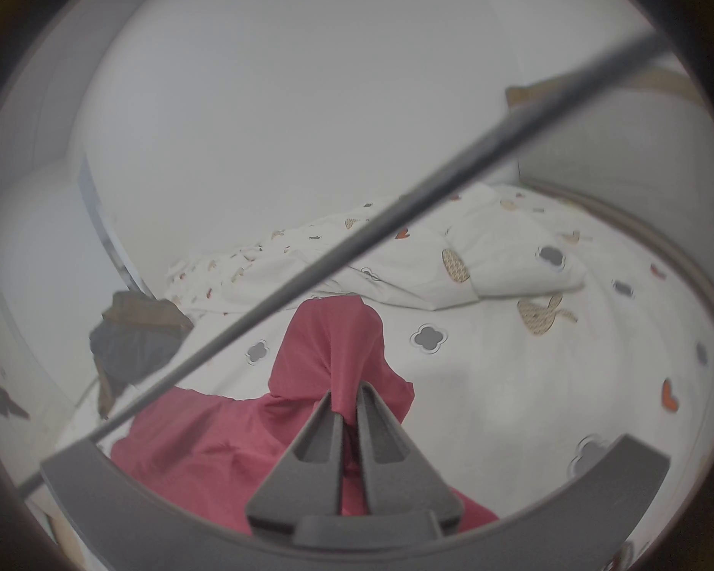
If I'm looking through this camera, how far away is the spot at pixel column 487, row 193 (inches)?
15.2in.
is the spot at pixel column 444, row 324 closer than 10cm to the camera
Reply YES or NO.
NO.
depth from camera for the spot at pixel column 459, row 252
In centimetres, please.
27.4cm.
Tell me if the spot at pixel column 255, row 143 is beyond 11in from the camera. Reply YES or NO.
YES.
